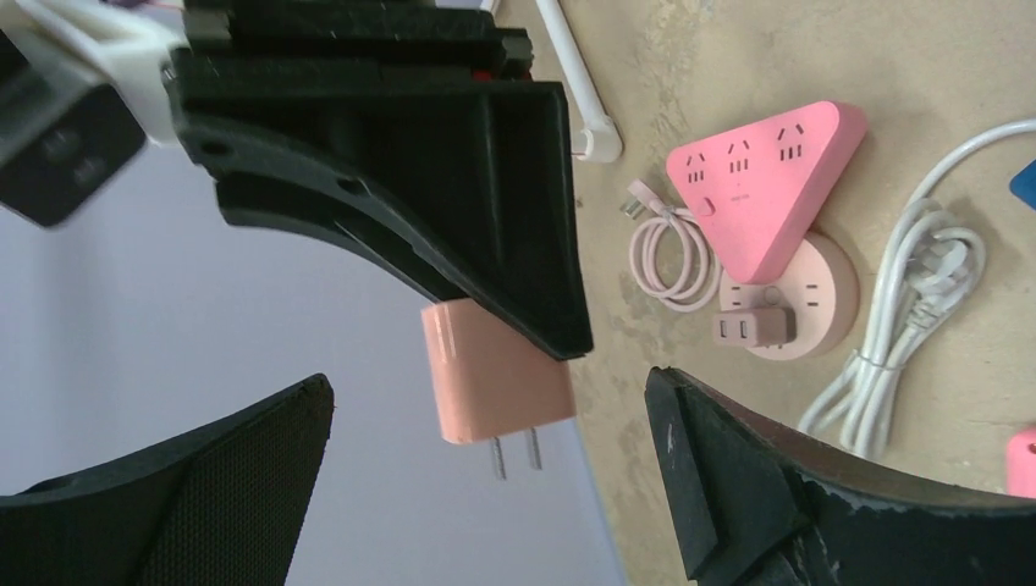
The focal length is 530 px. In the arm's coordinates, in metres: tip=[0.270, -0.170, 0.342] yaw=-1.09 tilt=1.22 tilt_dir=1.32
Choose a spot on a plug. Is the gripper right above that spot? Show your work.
Plug: at (501, 385)
Going straight down, the gripper lands at: (1026, 301)
Error right in the picture ≈ -0.006 m
Error up in the picture ≈ -0.003 m
Picture right, in the arm's axes = (cos(yaw), sin(yaw)) = (cos(-1.09), sin(-1.09)) = (0.462, -0.887)
Picture up, in the arm's axes = (-sin(yaw), cos(yaw)) = (0.887, 0.462)
Move = error right × picture right + error up × picture up = -0.006 × (0.462, -0.887) + (-0.003) × (0.887, 0.462) = (-0.005, 0.004) m
Goal = tip + move = (0.270, -0.170) + (-0.005, 0.004) = (0.265, -0.166) m
Distance to move = √((-0.005)² + 0.004²) = 0.006 m
Lined up (within 0.02 m)? 0.006 < 0.02, so yes
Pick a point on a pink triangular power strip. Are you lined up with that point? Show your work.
Pink triangular power strip: at (753, 176)
Going straight down, the gripper lands at: (1026, 301)
Error right in the picture ≈ -0.139 m
Error up in the picture ≈ 0.073 m
Picture right, in the arm's axes = (cos(yaw), sin(yaw)) = (cos(-1.09), sin(-1.09)) = (0.462, -0.887)
Picture up, in the arm's axes = (-sin(yaw), cos(yaw)) = (0.887, 0.462)
Move = error right × picture right + error up × picture up = -0.139 × (0.462, -0.887) + 0.073 × (0.887, 0.462) = (0.001, 0.157) m
Goal = tip + move = (0.270, -0.170) + (0.001, 0.157) = (0.271, -0.013) m
Distance to move = √(0.001² + 0.157²) = 0.157 m
Lined up (within 0.02 m)? 0.157 ≥ 0.02, so no
